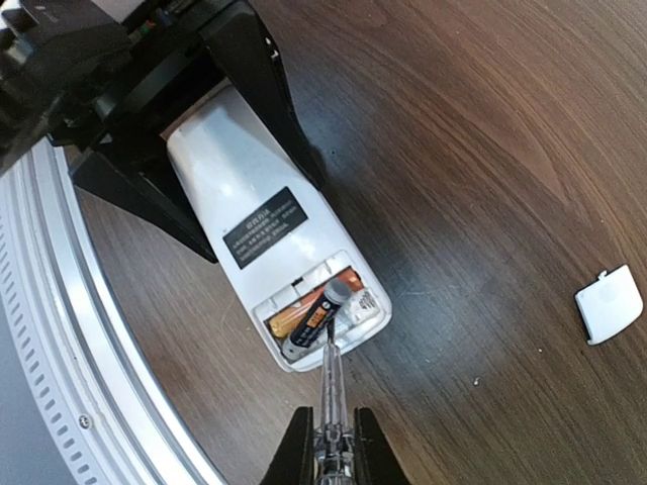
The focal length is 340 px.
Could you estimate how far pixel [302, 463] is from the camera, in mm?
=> 62 millimeters
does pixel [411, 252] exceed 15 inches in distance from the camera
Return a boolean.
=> false
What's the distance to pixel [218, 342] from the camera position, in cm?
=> 18.4 centimeters
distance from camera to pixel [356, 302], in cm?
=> 13.1 centimeters
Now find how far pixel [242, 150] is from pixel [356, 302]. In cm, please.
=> 8.0 centimeters
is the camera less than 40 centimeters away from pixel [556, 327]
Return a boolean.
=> true
